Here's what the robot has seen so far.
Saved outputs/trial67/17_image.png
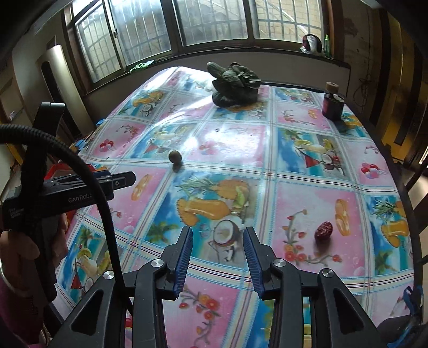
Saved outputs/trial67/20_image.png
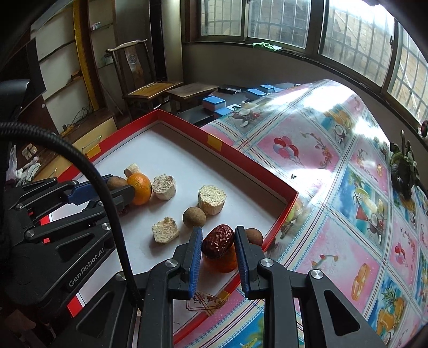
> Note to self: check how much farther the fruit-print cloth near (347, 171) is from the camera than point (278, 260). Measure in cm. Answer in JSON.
{"result_cm": 7.9}
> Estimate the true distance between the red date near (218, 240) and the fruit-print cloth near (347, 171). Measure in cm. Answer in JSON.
{"result_cm": 28.1}
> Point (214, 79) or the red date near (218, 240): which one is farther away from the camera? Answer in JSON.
{"result": "point (214, 79)"}
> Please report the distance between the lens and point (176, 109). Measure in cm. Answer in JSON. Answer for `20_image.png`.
{"result_cm": 127.8}
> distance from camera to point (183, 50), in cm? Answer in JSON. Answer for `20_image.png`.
{"result_cm": 132.8}
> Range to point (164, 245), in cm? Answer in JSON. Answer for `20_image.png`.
{"result_cm": 15.3}
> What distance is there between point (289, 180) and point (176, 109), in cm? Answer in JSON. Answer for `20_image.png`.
{"result_cm": 133.8}
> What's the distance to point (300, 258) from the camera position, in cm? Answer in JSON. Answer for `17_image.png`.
{"result_cm": 15.1}
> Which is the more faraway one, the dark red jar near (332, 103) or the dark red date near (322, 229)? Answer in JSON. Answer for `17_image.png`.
{"result": "dark red jar"}
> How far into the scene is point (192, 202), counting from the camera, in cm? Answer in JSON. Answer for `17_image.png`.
{"result_cm": 21.9}
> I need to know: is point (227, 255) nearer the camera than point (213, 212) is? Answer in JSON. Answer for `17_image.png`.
{"result": true}
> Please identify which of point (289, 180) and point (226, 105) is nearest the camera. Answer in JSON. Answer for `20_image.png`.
{"result": "point (289, 180)"}
